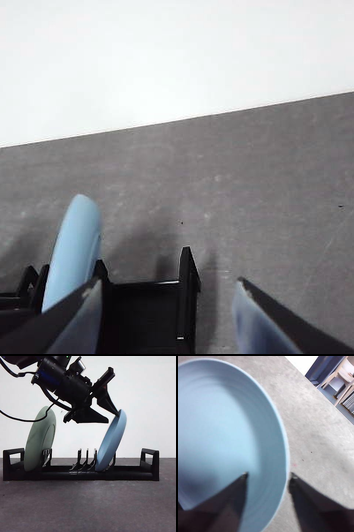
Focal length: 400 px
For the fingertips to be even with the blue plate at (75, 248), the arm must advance 8.3 inches.
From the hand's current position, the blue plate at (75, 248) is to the left.
